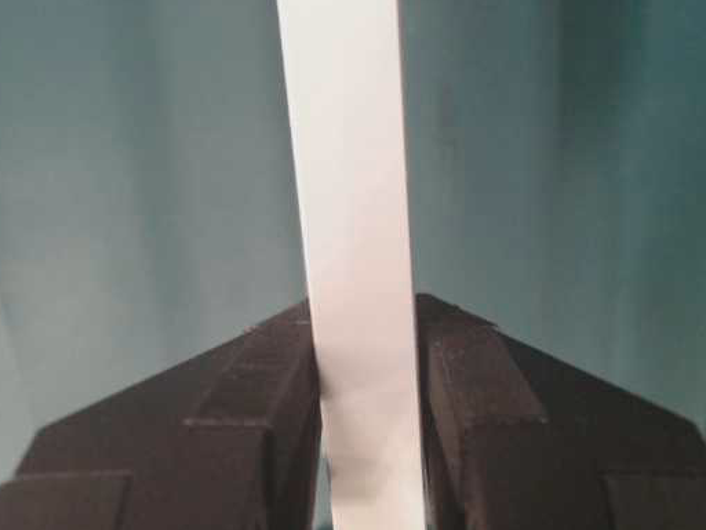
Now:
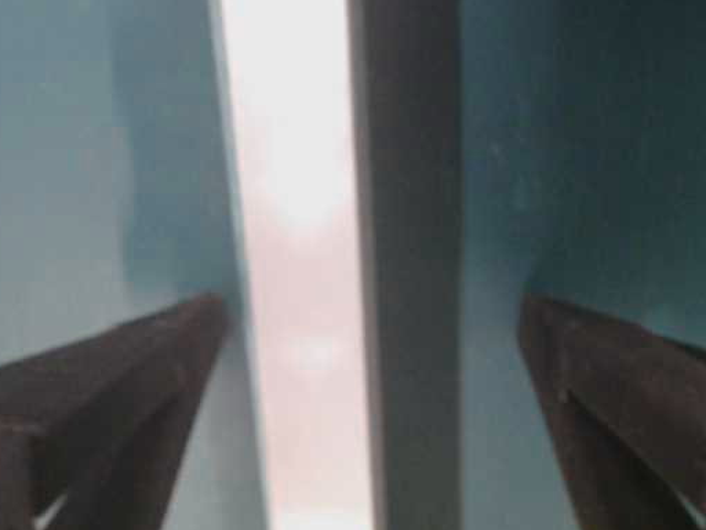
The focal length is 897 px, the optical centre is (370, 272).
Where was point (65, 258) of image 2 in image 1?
[210, 47]
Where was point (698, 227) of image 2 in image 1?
[493, 30]
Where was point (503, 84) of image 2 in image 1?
out of view
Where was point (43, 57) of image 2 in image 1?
out of view
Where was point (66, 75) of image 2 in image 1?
out of view
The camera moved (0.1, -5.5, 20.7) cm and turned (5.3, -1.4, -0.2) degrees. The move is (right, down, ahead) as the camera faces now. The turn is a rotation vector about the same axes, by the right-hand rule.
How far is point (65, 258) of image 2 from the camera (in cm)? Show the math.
Same point in image 1: (210, 47)
Lens distortion: small
Without the rotation = (210, 47) rotated by (-5.3, 1.4, 0.2) degrees = (236, 134)
Shift in x = 236 − 65 = 171 px
Pixels from centre = 236 − 370 = -134 px
Depth = (focal length × move right − pixels from centre × move ahead) / shift = (897 × 0.1 − (-134) × 20.7) / 171 = (89.7 − (-2773.8)) / 171 = 2863.5 / 171 = 16.7 cm
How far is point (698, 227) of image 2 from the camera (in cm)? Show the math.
Same point in image 1: (493, 30)
Lens distortion: small
Without the rotation = (493, 30) rotated by (-5.3, 1.4, 0.2) degrees = (513, 117)
Shift in x = 513 − 698 = -185 px
Pixels from centre = 513 − 370 = 143 px
Depth = (focal length × move right − pixels from centre × move ahead) / shift = (897 × 0.1 − 143 × 20.7) / (-185) = (89.7 − 2960.1) / (-185) = -2870.4 / (-185) = 15.5 cm
